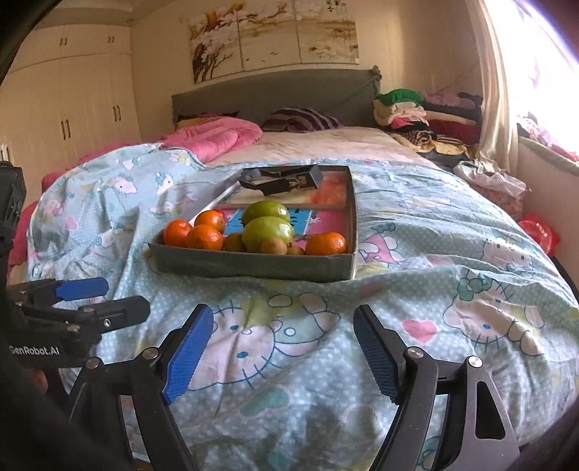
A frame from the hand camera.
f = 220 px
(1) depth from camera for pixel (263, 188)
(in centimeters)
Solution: 35.2 centimeters
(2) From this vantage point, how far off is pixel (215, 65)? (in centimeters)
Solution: 174.7 centimeters
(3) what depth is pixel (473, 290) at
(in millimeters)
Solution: 150 millimeters
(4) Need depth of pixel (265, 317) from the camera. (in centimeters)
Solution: 17.9 centimeters
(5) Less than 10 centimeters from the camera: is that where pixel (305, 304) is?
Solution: no
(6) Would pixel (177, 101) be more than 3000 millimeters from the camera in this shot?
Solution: no
